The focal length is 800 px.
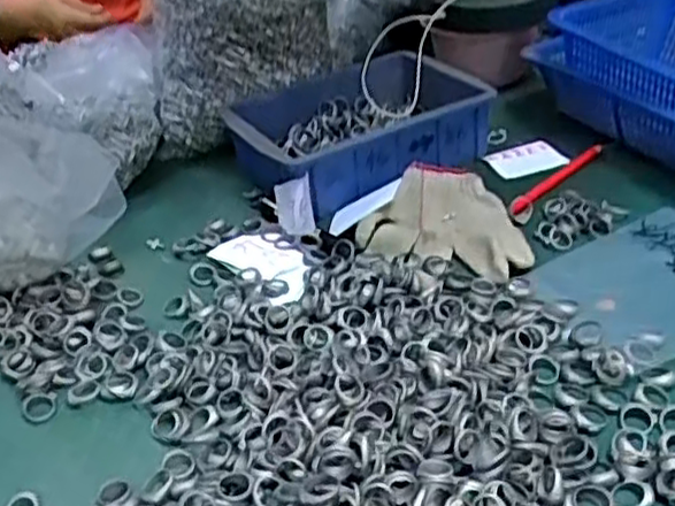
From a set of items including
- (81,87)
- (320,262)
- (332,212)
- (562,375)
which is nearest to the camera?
(562,375)

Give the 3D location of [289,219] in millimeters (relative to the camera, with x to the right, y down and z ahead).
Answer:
(-46, -32, 761)

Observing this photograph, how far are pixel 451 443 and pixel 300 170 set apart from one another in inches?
13.44

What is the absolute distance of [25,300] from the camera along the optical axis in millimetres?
691

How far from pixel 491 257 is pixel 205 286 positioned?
0.247 m

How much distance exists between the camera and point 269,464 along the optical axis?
1.632ft

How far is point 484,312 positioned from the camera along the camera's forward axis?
60.8 cm

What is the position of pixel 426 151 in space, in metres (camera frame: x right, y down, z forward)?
(0.091, -0.104, 0.821)

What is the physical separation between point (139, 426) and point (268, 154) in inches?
12.30

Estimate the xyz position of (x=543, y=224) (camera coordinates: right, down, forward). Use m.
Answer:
(0.183, -0.025, 0.709)

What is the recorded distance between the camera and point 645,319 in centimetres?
57.9

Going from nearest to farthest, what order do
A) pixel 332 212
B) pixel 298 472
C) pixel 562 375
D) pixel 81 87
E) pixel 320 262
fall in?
pixel 298 472
pixel 562 375
pixel 320 262
pixel 332 212
pixel 81 87

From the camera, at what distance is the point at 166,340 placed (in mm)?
620

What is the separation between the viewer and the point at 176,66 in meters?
0.947

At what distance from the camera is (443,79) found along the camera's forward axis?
93.3 cm

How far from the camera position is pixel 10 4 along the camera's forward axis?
1311 mm

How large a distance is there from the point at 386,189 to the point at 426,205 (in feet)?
0.140

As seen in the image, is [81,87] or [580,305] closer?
[580,305]

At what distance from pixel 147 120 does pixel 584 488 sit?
655 millimetres

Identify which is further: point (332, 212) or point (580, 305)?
point (332, 212)

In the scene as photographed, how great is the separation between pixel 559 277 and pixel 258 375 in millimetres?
252

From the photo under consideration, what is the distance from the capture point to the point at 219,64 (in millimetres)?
928

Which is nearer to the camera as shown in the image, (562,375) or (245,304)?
(562,375)
